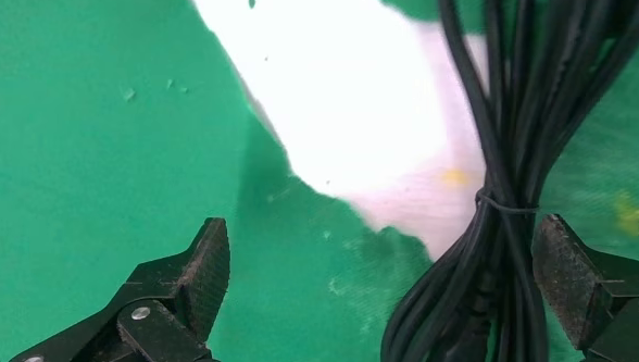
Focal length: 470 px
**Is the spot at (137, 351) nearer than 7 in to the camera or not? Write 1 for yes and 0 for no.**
1

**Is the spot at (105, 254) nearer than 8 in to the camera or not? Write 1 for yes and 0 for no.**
0

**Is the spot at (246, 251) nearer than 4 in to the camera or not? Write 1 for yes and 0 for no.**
0

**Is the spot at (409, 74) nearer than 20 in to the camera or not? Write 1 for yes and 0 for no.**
1

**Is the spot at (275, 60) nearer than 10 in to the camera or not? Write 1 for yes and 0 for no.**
1

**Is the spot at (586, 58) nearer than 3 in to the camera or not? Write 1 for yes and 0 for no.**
0

